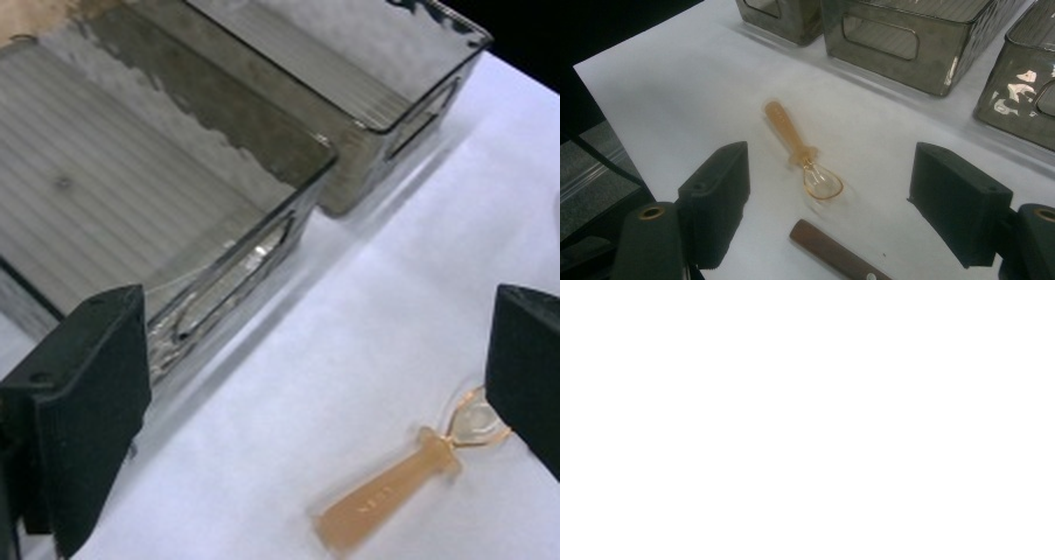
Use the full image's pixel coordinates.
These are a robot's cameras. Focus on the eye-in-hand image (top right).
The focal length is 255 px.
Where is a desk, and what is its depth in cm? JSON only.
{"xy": [678, 98], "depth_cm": 31.7}
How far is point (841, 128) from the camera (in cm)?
24.3
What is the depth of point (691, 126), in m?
0.281
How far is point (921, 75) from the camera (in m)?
0.238
